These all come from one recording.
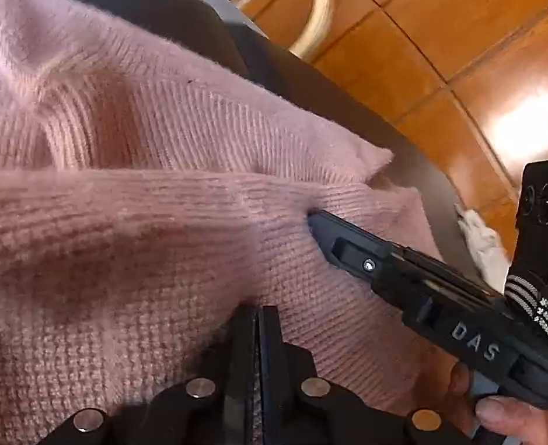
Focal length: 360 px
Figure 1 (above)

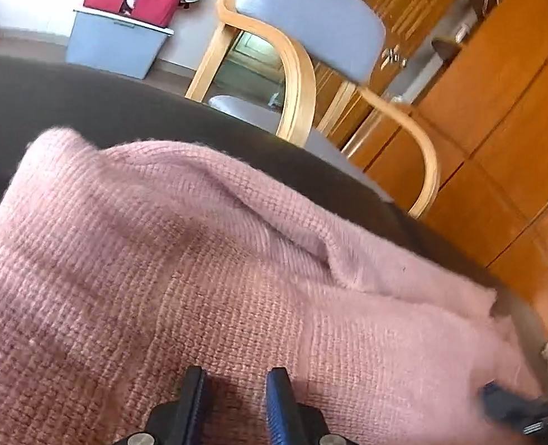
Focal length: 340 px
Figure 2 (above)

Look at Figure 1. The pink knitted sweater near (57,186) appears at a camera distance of 9 cm.
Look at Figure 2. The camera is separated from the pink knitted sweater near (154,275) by 13 cm.
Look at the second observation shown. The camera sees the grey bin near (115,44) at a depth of 162 cm.
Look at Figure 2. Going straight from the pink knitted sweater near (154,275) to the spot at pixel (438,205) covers 139 cm.
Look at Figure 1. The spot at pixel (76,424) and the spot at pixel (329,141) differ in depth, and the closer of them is the spot at pixel (76,424).
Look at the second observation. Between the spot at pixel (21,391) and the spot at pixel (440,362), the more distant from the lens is the spot at pixel (440,362).
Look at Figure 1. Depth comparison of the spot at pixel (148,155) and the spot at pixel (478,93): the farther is the spot at pixel (478,93).
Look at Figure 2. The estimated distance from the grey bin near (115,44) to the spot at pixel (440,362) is 207 cm.
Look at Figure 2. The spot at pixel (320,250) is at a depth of 22 cm.
